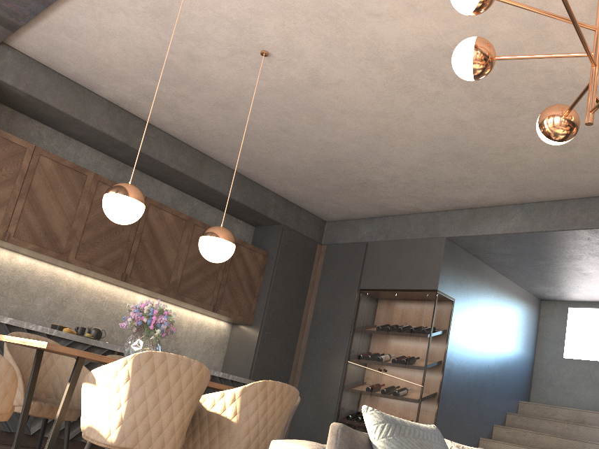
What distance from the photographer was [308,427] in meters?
6.67

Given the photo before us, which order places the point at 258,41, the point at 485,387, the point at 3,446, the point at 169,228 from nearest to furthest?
the point at 258,41 < the point at 3,446 < the point at 169,228 < the point at 485,387

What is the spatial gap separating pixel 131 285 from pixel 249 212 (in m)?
1.66

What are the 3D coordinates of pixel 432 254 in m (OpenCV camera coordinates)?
(1.38, 0.32, 6.42)

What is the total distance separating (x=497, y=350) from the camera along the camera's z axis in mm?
7060

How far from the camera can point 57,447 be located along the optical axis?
16.3 ft

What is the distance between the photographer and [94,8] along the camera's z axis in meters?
4.31

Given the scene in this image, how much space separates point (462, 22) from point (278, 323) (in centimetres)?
415

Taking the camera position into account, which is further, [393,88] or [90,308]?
[90,308]

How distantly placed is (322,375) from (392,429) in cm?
450

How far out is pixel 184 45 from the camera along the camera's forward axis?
4530 millimetres

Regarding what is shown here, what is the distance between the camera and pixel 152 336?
346 centimetres

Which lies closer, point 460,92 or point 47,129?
point 460,92

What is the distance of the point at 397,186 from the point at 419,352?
1.67 metres

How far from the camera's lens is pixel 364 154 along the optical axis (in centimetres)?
564

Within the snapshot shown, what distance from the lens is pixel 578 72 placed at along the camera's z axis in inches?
154

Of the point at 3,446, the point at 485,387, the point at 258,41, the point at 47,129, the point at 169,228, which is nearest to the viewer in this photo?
the point at 258,41

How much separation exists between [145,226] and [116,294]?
75cm

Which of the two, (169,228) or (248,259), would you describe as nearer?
(169,228)

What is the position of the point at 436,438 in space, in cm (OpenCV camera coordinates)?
(58, 90, 256)

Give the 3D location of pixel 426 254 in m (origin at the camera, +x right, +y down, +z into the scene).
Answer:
(1.32, 0.32, 6.47)

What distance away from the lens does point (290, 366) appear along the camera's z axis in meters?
7.03

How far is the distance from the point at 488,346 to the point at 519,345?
30.7 inches
